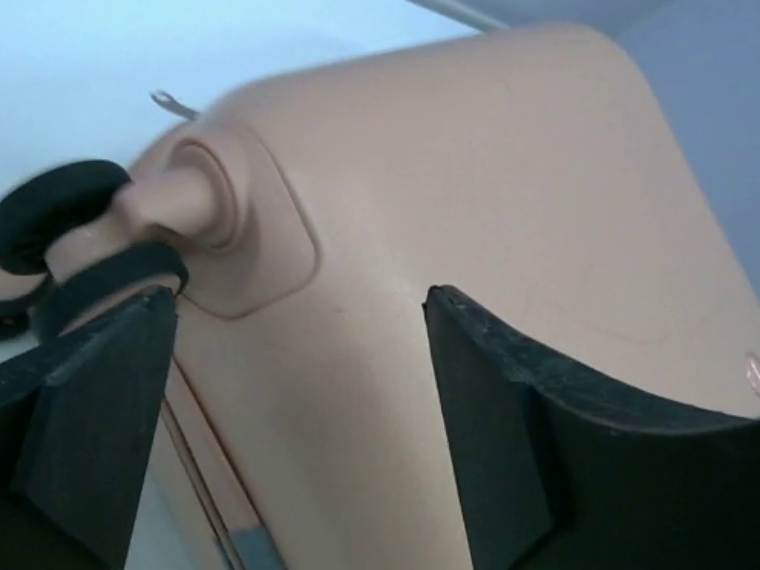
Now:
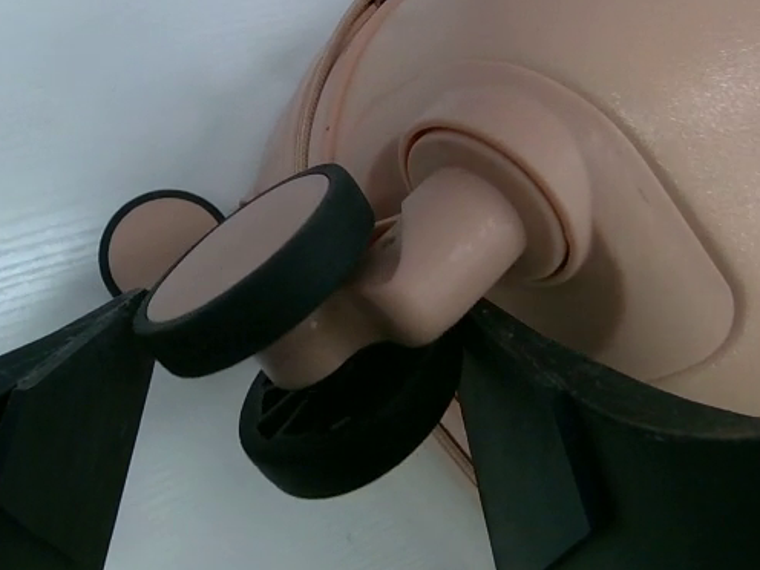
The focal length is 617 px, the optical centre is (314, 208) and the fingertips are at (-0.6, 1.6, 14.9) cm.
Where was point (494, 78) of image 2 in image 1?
[218, 128]
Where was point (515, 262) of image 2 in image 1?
[208, 226]
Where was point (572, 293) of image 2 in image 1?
[236, 254]
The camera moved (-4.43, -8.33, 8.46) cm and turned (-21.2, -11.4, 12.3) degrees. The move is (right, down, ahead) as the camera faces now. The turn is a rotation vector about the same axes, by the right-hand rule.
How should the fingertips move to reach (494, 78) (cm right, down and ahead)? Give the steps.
Same point in image 1: (218, 128)
Lens distortion: small
Without the rotation = (218, 128) rotated by (21.2, 11.4, -12.3) degrees = (295, -111)
Parallax in x = 295 − 494 = -199 px
Pixels from centre = 295 − 314 = -19 px
Depth = (focal length × move right − pixels from centre × move ahead) ÷ parallax = (617 × (-4.43) − (-19) × 8.46) ÷ (-199) = (-2733.31 − (-160.74)) ÷ (-199) = -2572.57 ÷ (-199) = 12.9 cm
Right of the camera = (x − centre x) × depth ÷ focal length = (494 − 314) × 12.9 ÷ 617 = 3.8 cm
Down from the camera = (y − centre y) × depth ÷ focal length = (78 − 208) × 12.9 ÷ 617 = -2.7 cm
Offset = (right, down, depth) − fingertips = (3.8, -2.7, 12.9) − (-0.6, 1.6, 14.9) = (4.4, -4.3, -2.0) cm
Would the fingertips close on that exact spot? no
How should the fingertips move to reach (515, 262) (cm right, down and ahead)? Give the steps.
Same point in image 1: (208, 226)
Lens distortion: small
Without the rotation = (208, 226) rotated by (21.2, 11.4, -12.3) degrees = (311, 2)
Parallax in y = 2 − 262 = -260 px
Pixels from centre = 2 − 208 = -206 px
Depth = (focal length × move down − pixels from centre × move ahead) ÷ parallax = (617 × (-8.33) − (-206) × 8.46) ÷ (-260) = (-5139.61 − (-1742.76)) ÷ (-260) = -3396.85 ÷ (-260) = 13.1 cm
Right of the camera = (x − centre x) × depth ÷ focal length = (515 − 314) × 13.1 ÷ 617 = 4.3 cm
Down from the camera = (y − centre y) × depth ÷ focal length = (262 − 208) × 13.1 ÷ 617 = 1.1 cm
Offset = (right, down, depth) − fingertips = (4.3, 1.1, 13.1) − (-0.6, 1.6, 14.9) = (4.9, -0.5, -1.8) cm
Would the fingertips close on that exact spot? maybe
